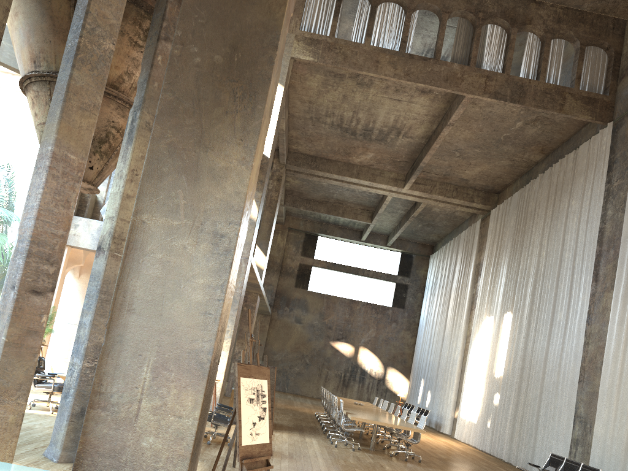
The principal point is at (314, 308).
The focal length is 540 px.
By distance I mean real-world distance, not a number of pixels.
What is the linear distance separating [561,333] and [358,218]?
13.9 metres

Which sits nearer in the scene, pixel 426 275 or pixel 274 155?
pixel 274 155

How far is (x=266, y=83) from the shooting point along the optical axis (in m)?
5.66

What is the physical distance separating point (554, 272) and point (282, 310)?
16.9m

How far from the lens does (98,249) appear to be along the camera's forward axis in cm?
665

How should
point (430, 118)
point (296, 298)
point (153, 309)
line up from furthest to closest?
1. point (296, 298)
2. point (430, 118)
3. point (153, 309)

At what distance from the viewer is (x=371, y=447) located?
12500mm

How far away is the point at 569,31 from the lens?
1333 cm

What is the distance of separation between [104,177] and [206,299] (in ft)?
13.6

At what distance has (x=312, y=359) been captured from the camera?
2895 centimetres

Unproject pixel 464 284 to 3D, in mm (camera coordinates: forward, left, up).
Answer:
(21862, -6107, 954)

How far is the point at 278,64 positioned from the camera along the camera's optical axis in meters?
6.00

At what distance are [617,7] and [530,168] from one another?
536 centimetres

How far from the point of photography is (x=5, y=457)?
460 cm

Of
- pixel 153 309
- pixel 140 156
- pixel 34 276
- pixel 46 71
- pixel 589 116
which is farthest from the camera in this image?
pixel 589 116

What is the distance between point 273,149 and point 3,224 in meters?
42.5

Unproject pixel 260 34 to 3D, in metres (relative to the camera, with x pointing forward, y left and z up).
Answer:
(5.71, 0.57, 2.91)

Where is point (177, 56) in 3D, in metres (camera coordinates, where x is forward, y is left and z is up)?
(5.64, 1.43, 2.63)

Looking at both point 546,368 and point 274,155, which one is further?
point 274,155

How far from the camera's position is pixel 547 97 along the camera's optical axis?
517 inches

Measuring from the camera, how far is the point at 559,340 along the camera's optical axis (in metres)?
13.2

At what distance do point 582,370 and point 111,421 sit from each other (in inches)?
424
